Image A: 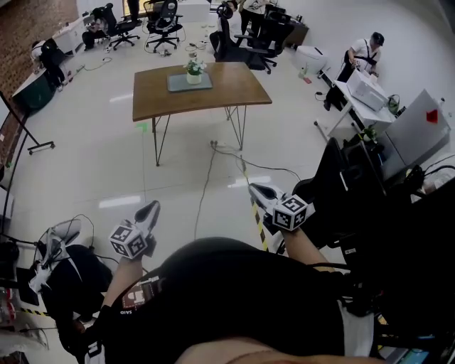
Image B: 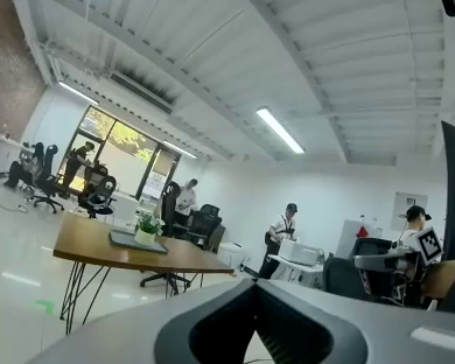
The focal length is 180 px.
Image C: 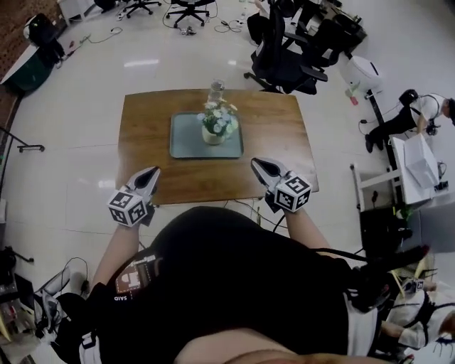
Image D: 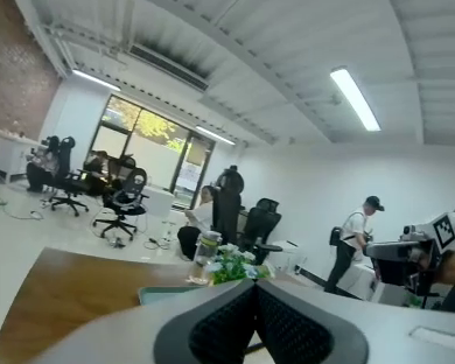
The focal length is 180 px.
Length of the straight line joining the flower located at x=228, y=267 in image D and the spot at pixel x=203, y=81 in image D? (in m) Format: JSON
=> {"value_m": 3.18}
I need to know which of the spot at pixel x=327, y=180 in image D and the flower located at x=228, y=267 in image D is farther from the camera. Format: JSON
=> {"value": "spot at pixel x=327, y=180 in image D"}
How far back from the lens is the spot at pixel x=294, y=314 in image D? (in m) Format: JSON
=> {"value_m": 0.06}
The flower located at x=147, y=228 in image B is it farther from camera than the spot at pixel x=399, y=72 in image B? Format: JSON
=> {"value": false}
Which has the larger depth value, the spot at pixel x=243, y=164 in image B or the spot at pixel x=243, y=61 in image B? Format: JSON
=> {"value": "spot at pixel x=243, y=164 in image B"}
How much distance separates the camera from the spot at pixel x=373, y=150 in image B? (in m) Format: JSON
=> {"value_m": 2.53}
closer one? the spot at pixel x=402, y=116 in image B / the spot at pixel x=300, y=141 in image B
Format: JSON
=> {"value": "spot at pixel x=402, y=116 in image B"}
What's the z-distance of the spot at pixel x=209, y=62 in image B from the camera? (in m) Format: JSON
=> {"value_m": 2.29}
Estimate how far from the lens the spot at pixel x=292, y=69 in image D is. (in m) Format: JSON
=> {"value_m": 2.12}
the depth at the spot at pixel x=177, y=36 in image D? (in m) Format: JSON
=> {"value_m": 2.22}
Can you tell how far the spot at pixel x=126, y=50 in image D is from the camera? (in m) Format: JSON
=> {"value_m": 2.36}
